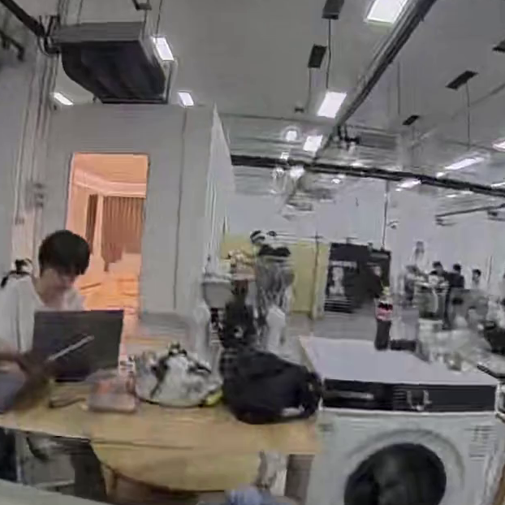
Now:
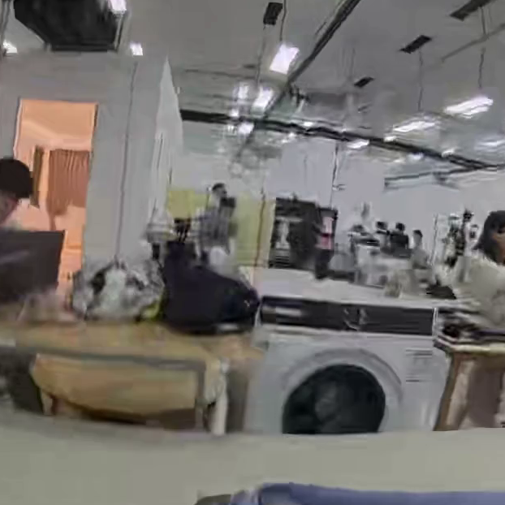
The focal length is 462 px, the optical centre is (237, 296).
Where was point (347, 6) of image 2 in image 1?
[392, 48]
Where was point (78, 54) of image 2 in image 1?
[127, 106]
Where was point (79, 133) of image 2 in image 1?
[132, 181]
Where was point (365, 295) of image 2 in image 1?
[427, 373]
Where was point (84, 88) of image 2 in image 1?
[135, 139]
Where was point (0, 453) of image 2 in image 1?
out of view
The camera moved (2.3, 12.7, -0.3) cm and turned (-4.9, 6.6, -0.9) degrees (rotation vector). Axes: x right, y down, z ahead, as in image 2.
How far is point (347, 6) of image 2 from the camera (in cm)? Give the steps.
Match in image 1: (392, 48)
Lens distortion: too large to triangulate
Estimated depth ≈ 458.2 cm
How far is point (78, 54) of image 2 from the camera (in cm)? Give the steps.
Match in image 1: (127, 106)
Lens distortion: too large to triangulate
Estimated depth ≈ 547.0 cm
